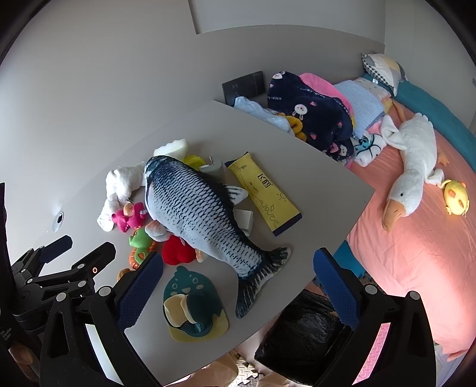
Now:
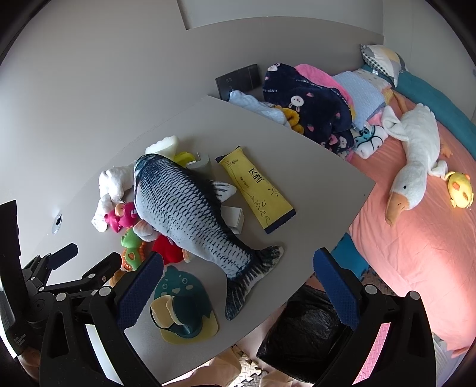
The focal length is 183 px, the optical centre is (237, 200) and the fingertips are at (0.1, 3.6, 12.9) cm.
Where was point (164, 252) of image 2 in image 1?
[175, 252]
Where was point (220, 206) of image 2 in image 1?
[232, 209]
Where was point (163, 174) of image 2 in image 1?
[177, 176]
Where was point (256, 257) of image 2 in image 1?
[266, 257]
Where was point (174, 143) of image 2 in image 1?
[184, 146]
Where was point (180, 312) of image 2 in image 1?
[193, 311]
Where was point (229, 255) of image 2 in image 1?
[242, 255]
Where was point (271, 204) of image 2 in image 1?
[279, 208]
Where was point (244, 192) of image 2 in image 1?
[253, 196]
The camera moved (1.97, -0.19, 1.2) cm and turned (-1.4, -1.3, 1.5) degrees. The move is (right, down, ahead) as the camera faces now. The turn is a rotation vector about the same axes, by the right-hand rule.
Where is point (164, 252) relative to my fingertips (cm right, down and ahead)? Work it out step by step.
In image 1: (175, 252)
Lens distortion: too large to triangulate
Depth ≈ 21.4 cm
Right of the camera ≈ -9.4 cm
Down from the camera ≈ 6.7 cm
From the fingertips = (right, down, depth) - fingertips = (-9.4, 6.7, 21.4) - (0.1, 3.6, 12.9) = (-9.5, 3.1, 8.5) cm
Between the fingers? no
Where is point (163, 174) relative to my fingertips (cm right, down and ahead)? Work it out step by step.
In image 1: (177, 176)
Lens distortion: too large to triangulate
Depth ≈ 21.2 cm
Right of the camera ≈ -9.3 cm
Down from the camera ≈ -3.2 cm
From the fingertips = (right, down, depth) - fingertips = (-9.3, -3.2, 21.2) - (0.1, 3.6, 12.9) = (-9.4, -6.8, 8.3) cm
Between the fingers? no
